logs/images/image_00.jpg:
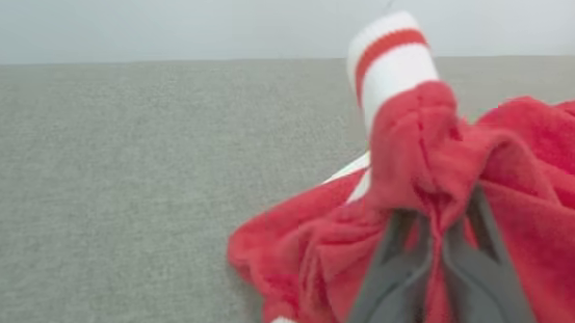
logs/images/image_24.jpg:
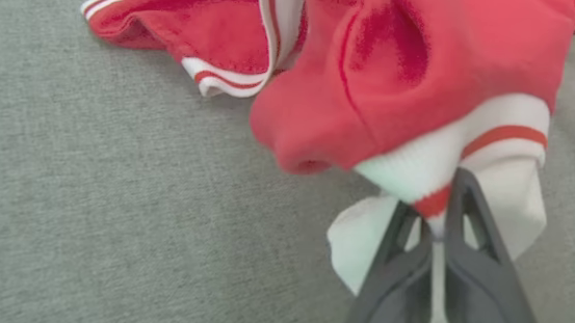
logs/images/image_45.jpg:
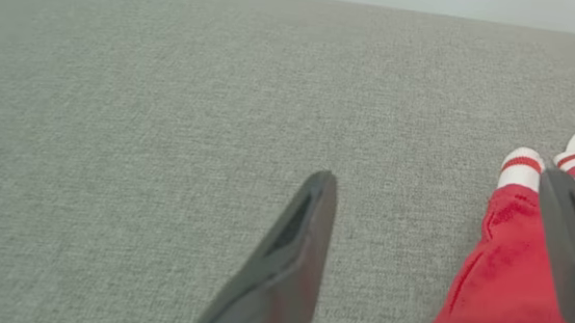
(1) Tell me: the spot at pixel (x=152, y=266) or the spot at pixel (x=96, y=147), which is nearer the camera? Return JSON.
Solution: {"answer": "spot at pixel (x=152, y=266)"}
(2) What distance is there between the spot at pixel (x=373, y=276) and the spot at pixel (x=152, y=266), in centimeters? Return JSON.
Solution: {"answer_cm": 8.1}
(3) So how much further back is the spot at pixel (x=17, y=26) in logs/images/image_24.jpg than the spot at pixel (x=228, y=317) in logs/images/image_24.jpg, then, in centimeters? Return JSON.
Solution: {"answer_cm": 7.6}
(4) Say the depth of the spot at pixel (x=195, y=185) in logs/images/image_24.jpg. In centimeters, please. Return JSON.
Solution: {"answer_cm": 21.0}
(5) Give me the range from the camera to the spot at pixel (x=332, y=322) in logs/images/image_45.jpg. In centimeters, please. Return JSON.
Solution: {"answer_cm": 17.8}
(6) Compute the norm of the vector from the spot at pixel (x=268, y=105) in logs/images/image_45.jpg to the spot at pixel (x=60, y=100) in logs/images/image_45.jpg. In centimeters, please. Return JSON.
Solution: {"answer_cm": 10.5}
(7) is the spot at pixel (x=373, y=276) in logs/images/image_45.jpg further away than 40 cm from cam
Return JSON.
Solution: {"answer": false}
